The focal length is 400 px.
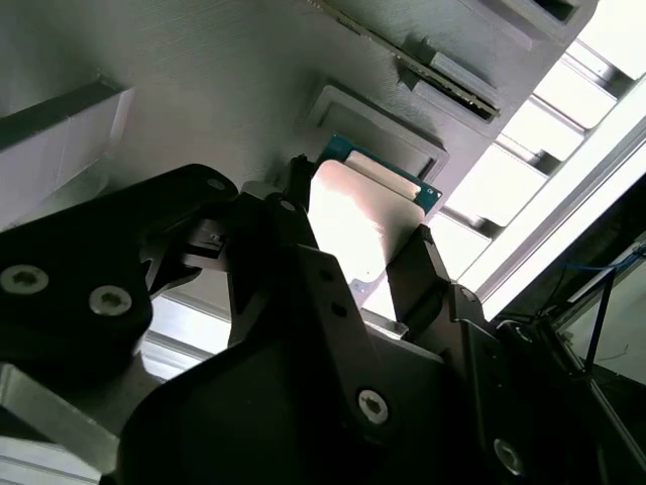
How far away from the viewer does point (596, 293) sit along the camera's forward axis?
1079 mm

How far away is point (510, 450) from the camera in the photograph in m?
0.070

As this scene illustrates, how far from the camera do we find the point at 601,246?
111.3 centimetres

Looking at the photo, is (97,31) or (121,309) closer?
(121,309)

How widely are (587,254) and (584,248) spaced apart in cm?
2.0

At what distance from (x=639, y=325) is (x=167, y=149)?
1.418 meters

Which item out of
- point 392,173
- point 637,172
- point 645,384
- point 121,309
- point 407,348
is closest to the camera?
point 121,309

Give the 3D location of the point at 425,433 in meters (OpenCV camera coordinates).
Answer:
(0.019, 0.035, 0.072)

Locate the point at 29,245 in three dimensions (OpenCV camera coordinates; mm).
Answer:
(-52, 1, 70)

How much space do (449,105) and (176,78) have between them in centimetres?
10.5

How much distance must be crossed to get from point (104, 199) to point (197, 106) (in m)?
0.087

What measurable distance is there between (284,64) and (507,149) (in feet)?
0.338

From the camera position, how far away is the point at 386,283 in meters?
0.218

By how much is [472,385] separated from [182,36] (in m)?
0.151

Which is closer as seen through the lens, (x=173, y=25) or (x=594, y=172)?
(x=173, y=25)

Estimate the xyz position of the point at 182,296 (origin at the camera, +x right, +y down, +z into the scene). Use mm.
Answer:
(-76, 31, 218)

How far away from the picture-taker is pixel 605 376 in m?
1.374

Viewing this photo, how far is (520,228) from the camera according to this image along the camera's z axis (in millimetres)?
198

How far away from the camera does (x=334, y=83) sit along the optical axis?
0.514ft

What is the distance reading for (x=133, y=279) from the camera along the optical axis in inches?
2.89

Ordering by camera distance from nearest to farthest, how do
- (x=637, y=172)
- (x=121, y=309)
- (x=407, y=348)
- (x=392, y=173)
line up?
(x=121, y=309), (x=407, y=348), (x=392, y=173), (x=637, y=172)

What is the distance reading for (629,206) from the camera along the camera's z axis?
1.024 m
